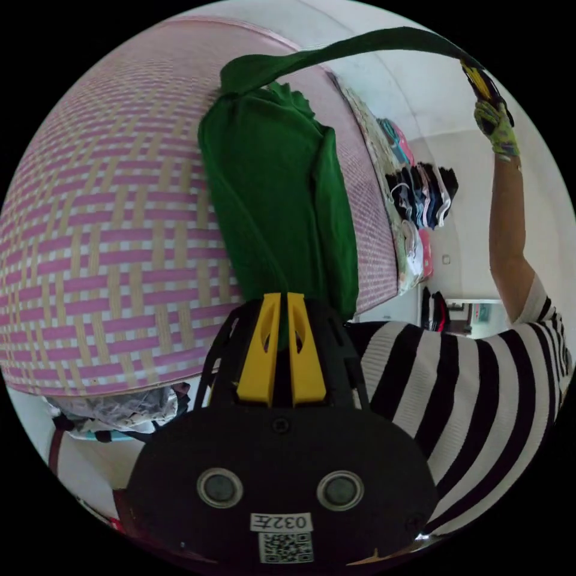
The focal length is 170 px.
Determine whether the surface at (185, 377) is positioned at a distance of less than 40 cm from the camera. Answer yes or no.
yes
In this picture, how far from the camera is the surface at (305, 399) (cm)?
5.9 cm
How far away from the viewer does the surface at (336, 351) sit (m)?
0.078 m
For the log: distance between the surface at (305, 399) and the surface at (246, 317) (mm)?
57 mm
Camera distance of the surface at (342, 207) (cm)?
33.1 cm
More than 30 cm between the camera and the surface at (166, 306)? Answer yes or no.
no
